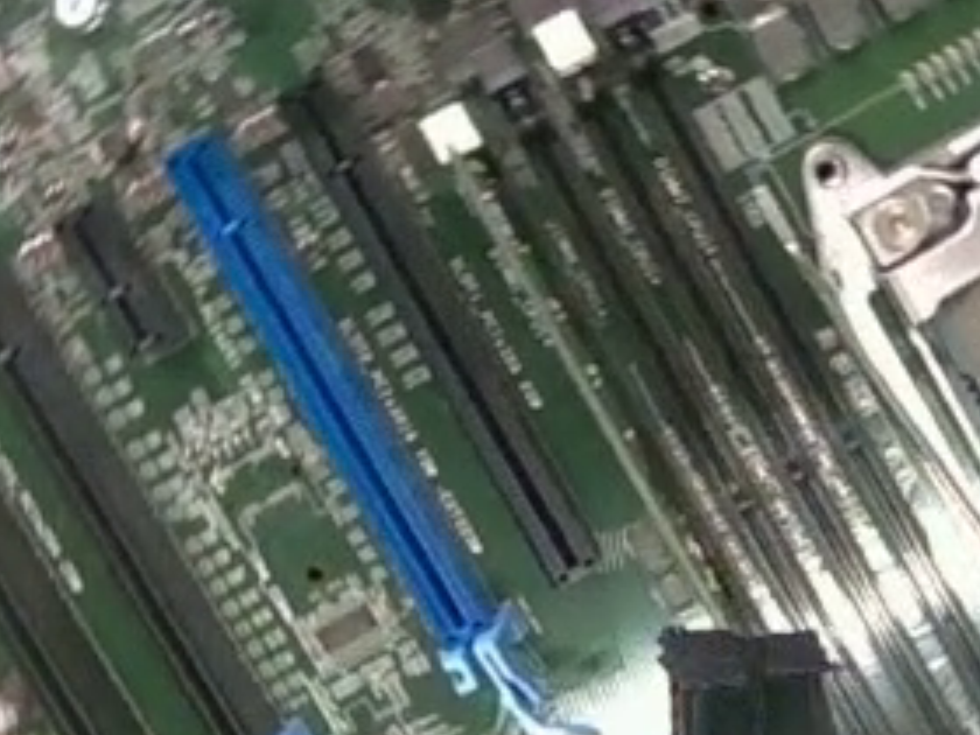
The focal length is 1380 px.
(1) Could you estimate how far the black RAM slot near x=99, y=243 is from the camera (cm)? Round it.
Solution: 21 centimetres.
